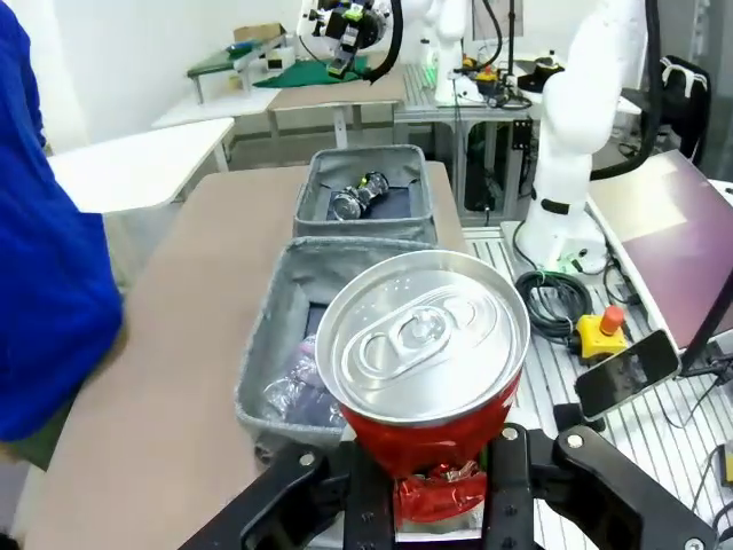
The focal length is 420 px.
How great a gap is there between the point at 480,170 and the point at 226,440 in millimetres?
2034

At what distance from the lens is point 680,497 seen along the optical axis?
0.433 metres

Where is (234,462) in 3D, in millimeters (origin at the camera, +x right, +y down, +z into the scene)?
(-151, 205, 425)

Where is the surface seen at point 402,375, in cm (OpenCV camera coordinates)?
(0.8, 2.0, 8.8)

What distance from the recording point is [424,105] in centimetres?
173.2

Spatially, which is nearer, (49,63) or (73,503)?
(73,503)

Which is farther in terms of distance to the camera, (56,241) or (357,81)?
(357,81)

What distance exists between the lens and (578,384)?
550 mm

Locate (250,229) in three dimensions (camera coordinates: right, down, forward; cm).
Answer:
(-22.5, -10.0, 77.3)

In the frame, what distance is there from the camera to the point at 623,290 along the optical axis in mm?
759

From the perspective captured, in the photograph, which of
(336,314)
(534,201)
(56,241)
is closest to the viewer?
(336,314)

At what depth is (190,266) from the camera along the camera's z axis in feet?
2.300

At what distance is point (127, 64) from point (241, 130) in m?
1.451

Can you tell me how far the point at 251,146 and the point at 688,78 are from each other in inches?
125.81

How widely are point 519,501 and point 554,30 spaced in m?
3.703

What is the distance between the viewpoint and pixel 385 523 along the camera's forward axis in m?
0.079

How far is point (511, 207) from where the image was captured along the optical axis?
210.1cm

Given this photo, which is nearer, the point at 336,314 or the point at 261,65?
the point at 336,314

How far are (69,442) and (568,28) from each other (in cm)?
384.4

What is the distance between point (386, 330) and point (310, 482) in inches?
1.68

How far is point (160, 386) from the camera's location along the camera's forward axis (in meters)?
0.506

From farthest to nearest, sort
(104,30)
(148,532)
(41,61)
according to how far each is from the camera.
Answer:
(104,30) → (41,61) → (148,532)

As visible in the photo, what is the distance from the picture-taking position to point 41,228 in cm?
42.2
